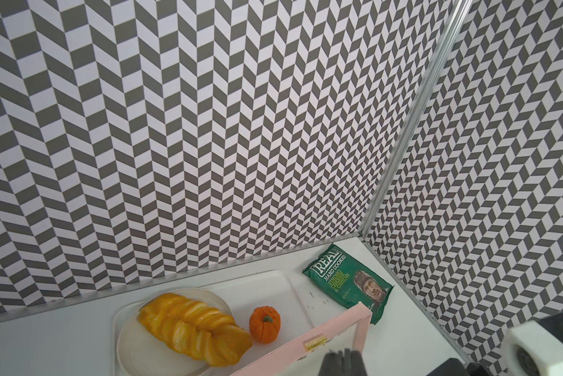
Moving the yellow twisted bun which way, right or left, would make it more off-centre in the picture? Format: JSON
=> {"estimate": "left"}
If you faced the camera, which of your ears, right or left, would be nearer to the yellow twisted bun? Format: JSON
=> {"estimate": "right"}
